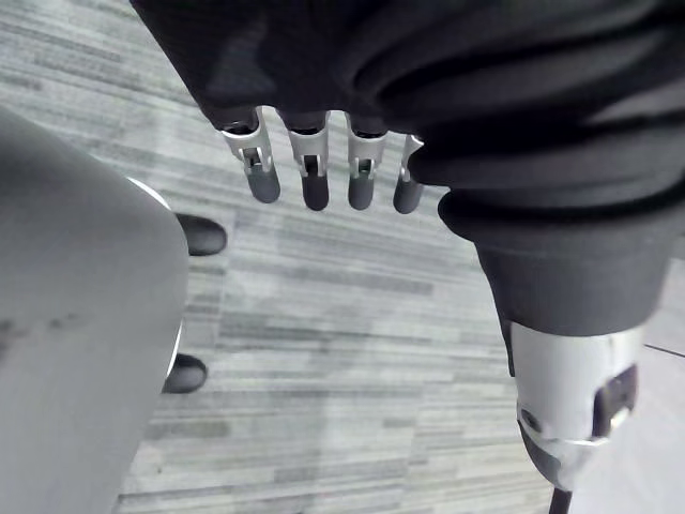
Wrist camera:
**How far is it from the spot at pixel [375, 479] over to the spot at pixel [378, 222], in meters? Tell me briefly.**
About 0.629m, straight-line.

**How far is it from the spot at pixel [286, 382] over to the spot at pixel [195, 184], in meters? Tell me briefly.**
About 0.428m, straight-line.

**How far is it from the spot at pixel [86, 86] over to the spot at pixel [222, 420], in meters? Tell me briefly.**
About 0.622m, straight-line.

